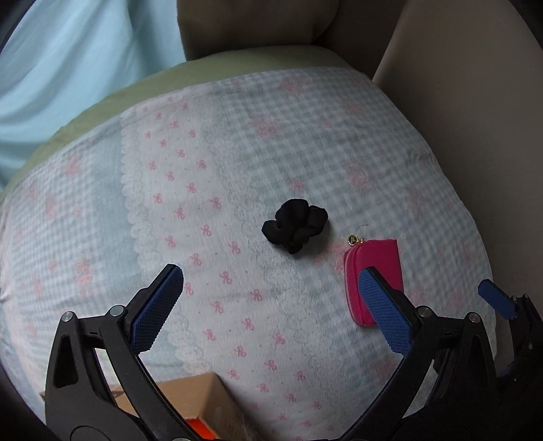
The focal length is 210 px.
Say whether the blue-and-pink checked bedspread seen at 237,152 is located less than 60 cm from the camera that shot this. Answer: Yes
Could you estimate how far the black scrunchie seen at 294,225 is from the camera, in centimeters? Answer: ~21.8 cm
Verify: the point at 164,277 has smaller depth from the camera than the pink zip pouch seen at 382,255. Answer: Yes
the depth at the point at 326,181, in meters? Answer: ~0.281 m
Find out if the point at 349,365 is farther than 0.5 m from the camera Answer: No
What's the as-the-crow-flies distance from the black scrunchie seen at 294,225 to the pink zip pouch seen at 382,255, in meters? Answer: ~0.109 m
